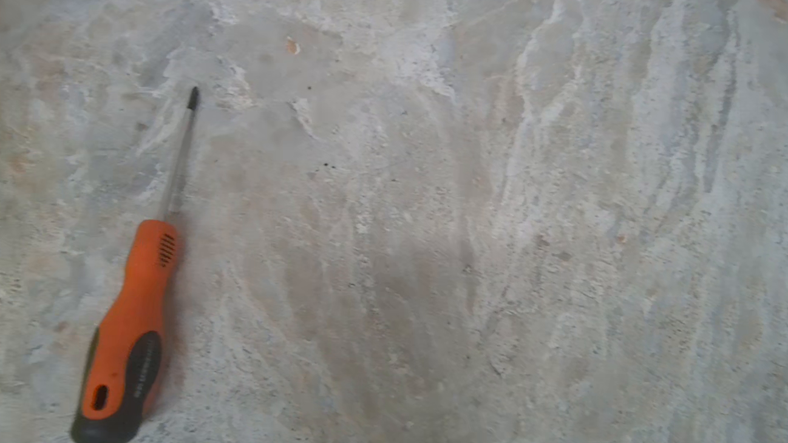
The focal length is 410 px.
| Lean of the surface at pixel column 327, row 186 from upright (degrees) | 90 |
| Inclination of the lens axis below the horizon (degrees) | 70 |
